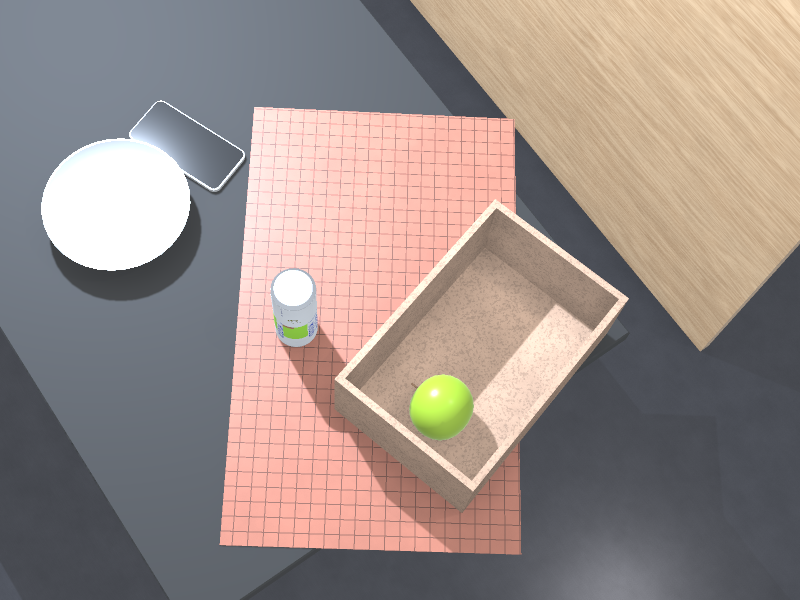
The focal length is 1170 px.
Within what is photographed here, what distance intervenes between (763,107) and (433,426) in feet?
2.163

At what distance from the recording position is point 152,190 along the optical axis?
1522mm

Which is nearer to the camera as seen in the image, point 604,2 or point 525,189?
point 604,2

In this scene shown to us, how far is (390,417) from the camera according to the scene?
1.306 meters

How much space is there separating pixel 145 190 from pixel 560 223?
958 millimetres

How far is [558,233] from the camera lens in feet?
7.307

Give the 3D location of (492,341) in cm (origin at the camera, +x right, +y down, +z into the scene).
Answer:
(11.7, 5.2, 147.0)

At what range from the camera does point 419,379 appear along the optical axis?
4.747 feet

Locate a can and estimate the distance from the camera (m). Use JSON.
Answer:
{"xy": [294, 307], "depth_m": 1.335}

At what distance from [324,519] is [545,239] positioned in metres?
0.425

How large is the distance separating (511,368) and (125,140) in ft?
1.893

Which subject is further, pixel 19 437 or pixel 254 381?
pixel 19 437

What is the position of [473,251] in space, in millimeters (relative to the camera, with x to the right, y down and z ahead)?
(93, -61, 1469)

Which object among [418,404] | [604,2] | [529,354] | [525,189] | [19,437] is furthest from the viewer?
[525,189]

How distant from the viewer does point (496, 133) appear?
1585 millimetres

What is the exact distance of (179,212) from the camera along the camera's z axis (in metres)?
1.494

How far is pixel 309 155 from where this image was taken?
1.558 meters

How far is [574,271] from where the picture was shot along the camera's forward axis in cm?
139.7
